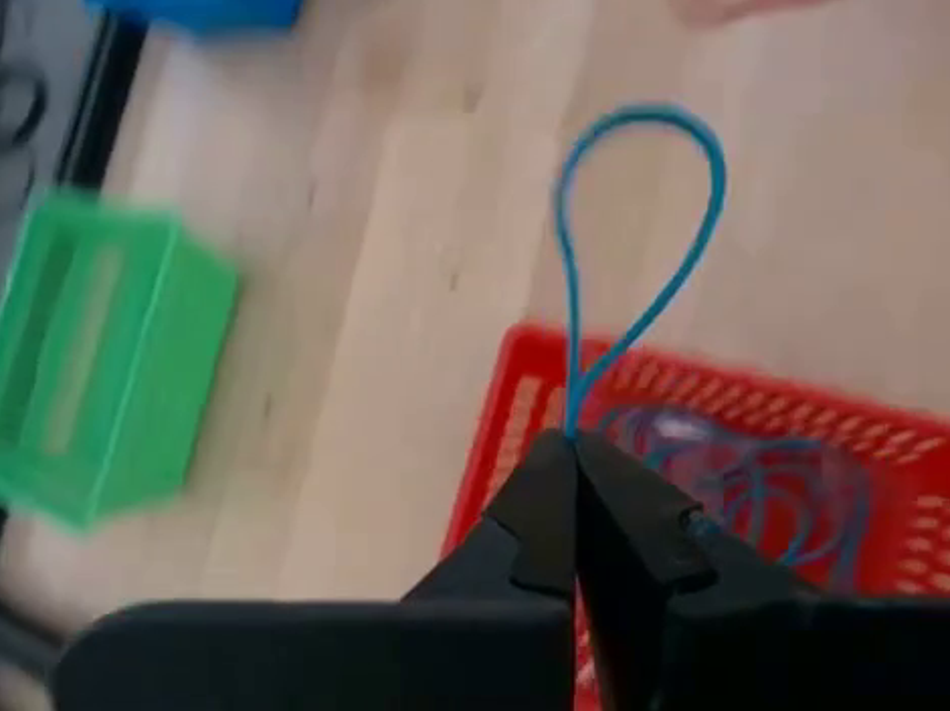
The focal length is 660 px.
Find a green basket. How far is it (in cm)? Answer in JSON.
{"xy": [77, 441], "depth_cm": 35.7}
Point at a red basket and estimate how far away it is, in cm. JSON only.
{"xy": [938, 465], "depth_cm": 19.8}
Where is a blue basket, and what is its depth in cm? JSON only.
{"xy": [221, 15], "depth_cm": 35.5}
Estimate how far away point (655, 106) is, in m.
0.281
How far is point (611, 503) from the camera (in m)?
0.077
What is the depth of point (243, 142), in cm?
36.2
